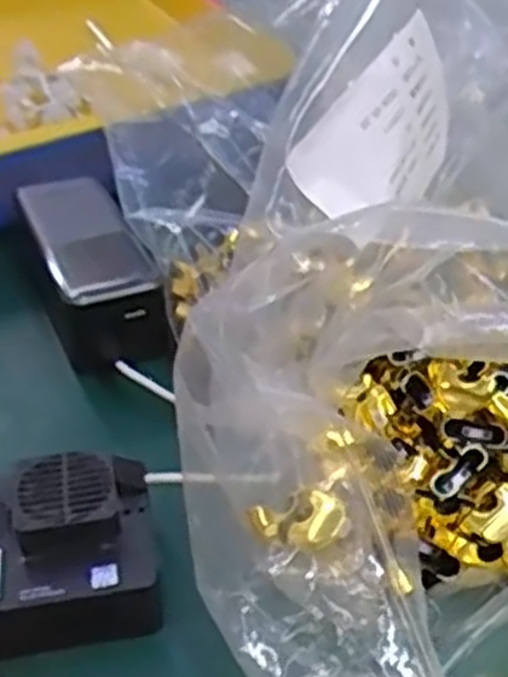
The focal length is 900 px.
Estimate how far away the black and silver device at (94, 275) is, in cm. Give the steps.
Edge pixels: (64, 180), (134, 362)
Physical size ≈ 11.4 cm
Apparent size = √((134 − 64)² + (362 − 180)²) = 195 px
Depth = focal length × physical size / apparent size = 900 × 11.4 / 195 = 52.6 cm
